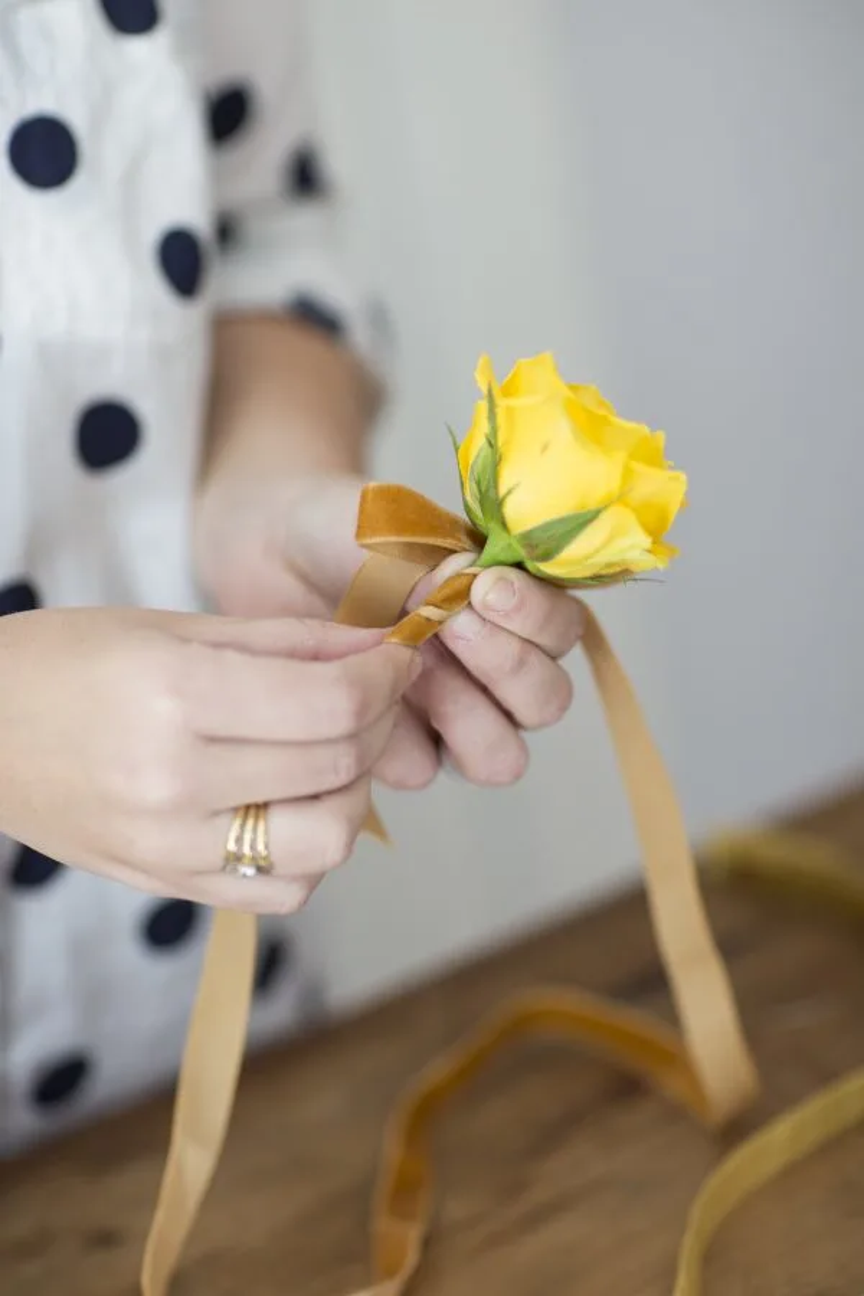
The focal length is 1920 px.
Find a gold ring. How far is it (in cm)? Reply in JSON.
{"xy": [248, 843], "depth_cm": 46.2}
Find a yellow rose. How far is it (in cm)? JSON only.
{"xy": [566, 478], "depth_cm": 44.5}
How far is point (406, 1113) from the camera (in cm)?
60.0
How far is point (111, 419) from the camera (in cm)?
60.3
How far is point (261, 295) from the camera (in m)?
0.676
